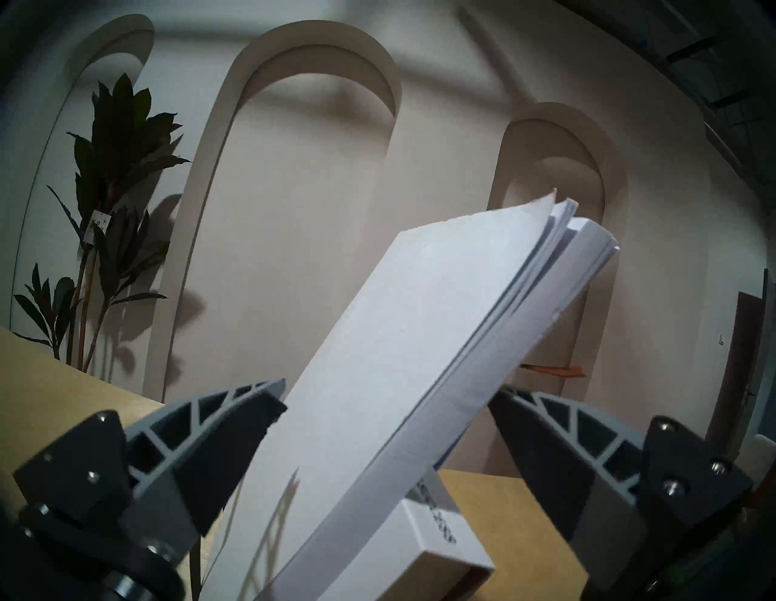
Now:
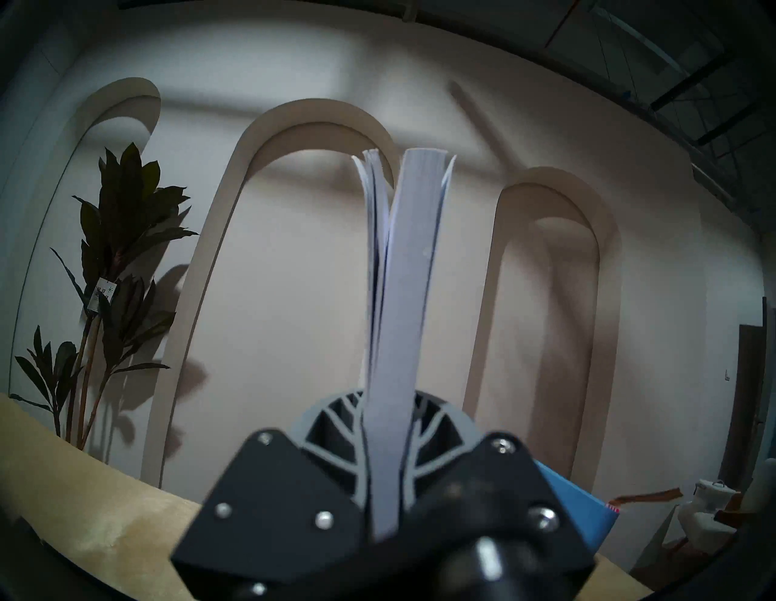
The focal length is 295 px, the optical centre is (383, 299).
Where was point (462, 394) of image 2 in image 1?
hidden
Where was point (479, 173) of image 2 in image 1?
[485, 103]
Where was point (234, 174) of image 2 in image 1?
[227, 100]
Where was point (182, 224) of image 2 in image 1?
[174, 153]
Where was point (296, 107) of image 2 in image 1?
[292, 29]
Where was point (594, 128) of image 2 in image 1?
[609, 71]
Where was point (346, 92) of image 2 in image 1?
[347, 13]
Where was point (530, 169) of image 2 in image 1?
[540, 103]
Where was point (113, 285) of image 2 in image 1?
[107, 217]
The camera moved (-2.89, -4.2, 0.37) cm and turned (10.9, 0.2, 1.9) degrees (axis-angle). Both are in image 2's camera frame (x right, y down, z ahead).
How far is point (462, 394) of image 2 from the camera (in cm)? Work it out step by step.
Match in image 1: hidden, so can't triangulate
Estimated depth: about 124.5 cm
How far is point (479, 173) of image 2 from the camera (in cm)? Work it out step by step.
Match in image 1: (485, 103)
Lens distortion: too large to triangulate
Estimated depth: about 141.8 cm
